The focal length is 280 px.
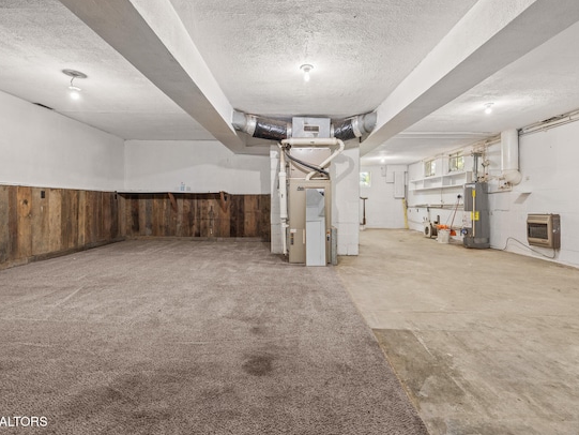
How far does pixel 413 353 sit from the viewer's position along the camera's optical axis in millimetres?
1773

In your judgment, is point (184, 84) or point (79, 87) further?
point (79, 87)

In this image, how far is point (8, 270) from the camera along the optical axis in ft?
13.0

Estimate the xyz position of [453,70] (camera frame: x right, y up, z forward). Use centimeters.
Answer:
(150, 135, 248)

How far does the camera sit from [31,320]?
2203mm

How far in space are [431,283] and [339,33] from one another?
2.92 m

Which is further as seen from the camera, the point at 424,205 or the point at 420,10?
the point at 424,205

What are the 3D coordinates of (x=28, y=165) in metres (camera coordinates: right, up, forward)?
(-4.16, 0.83, 4.45)

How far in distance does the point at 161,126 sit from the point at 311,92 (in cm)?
353

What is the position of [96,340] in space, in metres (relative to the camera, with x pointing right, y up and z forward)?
(-1.30, -0.83, 1.89)

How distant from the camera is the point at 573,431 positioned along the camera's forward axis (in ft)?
3.80

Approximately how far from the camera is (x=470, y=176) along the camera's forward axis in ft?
21.8

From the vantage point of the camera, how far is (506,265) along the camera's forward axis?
14.4 ft

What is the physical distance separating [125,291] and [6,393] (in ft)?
5.33

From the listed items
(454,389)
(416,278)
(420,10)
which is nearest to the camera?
(454,389)

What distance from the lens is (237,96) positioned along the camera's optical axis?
12.9 feet

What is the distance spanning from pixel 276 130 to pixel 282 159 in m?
0.49

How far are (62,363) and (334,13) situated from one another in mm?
3052

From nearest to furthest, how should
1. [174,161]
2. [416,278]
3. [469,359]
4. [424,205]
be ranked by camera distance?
[469,359], [416,278], [174,161], [424,205]

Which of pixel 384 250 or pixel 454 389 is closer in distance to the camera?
pixel 454 389

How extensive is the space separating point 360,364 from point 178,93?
3228 millimetres

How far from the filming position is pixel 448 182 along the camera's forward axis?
7782mm

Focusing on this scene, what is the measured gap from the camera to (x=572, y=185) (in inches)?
171
